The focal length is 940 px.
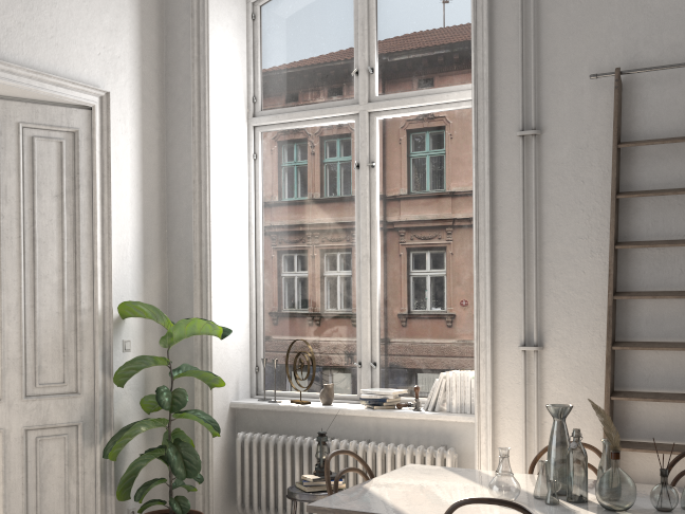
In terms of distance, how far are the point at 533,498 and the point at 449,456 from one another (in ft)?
4.83

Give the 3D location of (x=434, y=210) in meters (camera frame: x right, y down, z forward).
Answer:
(0.58, -0.29, 5.97)

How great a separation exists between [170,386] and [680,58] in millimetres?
3658

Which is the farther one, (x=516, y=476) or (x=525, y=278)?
(x=525, y=278)

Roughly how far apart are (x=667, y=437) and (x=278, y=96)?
336 cm

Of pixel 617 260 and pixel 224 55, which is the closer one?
pixel 617 260

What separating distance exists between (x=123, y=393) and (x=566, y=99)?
10.4ft

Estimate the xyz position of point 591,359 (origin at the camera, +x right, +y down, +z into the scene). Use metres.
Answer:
(1.30, 0.54, 5.00)

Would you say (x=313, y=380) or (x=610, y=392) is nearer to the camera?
(x=610, y=392)

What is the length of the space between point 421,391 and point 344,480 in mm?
751

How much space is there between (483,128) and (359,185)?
1118mm

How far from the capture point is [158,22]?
629 centimetres

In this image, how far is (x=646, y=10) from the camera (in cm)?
495

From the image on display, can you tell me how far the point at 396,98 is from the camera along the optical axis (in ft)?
20.0

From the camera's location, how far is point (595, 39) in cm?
506

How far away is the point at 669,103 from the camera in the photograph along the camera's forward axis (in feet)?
16.0

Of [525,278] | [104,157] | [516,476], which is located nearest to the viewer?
[516,476]

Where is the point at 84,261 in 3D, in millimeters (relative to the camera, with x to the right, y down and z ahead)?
(-1568, 27, 5605)

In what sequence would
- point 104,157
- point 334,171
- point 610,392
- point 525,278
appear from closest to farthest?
point 610,392, point 525,278, point 104,157, point 334,171

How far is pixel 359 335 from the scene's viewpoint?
20.2 ft

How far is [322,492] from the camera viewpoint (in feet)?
17.5

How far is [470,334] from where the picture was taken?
230 inches

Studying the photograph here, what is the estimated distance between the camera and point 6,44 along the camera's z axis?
5078 millimetres
